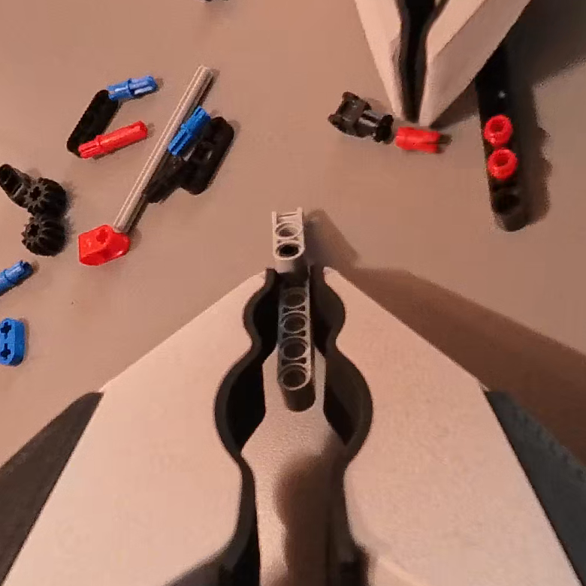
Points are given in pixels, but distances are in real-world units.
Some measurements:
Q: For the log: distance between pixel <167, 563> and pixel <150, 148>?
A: Approx. 15.0 cm
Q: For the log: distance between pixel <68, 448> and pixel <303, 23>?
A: Approx. 14.4 cm
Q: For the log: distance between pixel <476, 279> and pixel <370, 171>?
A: Approx. 4.1 cm
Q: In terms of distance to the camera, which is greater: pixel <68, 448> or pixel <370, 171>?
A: Pixel <370, 171>
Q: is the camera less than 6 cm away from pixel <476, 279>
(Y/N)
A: N
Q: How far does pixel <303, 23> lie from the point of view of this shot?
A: Approx. 18.1 cm
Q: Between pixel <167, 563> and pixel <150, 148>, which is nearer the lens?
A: Pixel <167, 563>
